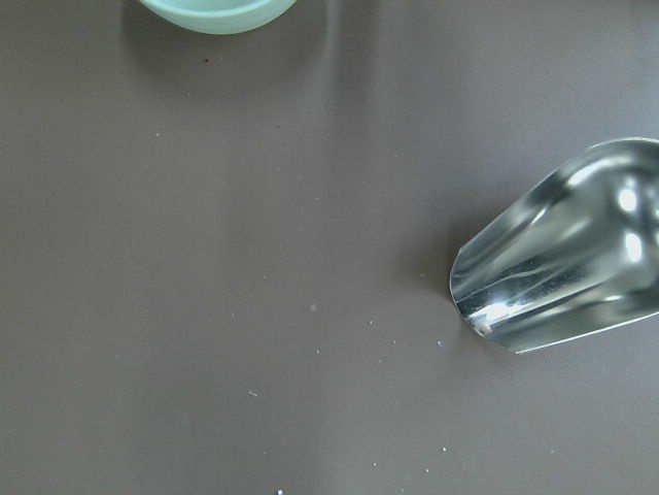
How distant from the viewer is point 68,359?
0.973 ft

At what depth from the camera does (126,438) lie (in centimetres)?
29.2

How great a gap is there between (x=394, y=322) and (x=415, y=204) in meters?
0.076

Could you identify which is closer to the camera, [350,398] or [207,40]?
[350,398]

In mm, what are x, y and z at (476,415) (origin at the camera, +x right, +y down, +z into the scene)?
(89, 104, 292)

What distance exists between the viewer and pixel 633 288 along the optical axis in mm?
280

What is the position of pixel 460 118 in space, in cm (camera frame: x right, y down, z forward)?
(8.4, -8.3, 30.9)

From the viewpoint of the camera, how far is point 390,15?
31.6 cm

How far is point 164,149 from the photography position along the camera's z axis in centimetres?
30.8

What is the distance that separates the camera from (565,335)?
0.288m

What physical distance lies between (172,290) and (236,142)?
10.3 cm

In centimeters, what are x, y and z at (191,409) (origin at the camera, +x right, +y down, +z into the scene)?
(-8.6, 10.1, 29.3)

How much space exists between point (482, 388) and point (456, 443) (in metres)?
0.037

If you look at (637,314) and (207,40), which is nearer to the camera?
(637,314)

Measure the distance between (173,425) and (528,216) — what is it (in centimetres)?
24.9

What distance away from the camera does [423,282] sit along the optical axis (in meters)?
0.300

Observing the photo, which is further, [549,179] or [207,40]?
[207,40]

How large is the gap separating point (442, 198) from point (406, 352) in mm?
100

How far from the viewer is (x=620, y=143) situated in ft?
0.914

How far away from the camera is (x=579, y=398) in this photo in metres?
0.293

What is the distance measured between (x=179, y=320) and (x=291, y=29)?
0.665ft
